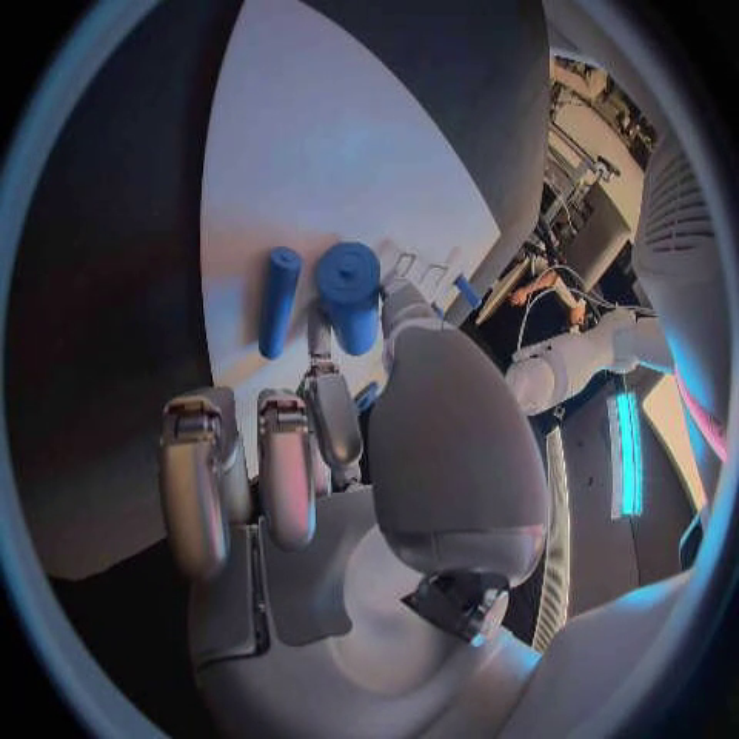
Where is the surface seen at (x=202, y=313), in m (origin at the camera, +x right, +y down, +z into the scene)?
(-0.073, -0.020, 0.075)

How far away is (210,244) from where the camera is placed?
0.06m

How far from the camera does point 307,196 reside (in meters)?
0.07

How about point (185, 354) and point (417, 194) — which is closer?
point (185, 354)

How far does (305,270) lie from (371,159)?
5.7 cm

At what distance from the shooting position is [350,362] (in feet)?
0.77

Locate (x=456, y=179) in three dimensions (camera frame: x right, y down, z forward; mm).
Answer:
(70, -116, 125)

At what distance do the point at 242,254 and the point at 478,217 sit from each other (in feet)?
0.77

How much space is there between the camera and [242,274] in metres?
0.08

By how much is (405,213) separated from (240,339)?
0.12m

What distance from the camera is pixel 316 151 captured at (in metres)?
0.06

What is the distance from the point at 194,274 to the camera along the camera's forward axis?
0.205 feet

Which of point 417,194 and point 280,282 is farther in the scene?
point 417,194

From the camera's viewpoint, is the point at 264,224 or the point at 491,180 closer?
the point at 264,224

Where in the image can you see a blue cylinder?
[351, 294]

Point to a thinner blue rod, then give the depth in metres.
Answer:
(277, 302), 0.083 metres

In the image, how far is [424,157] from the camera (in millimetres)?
96

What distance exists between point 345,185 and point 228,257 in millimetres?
59

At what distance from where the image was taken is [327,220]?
0.298ft
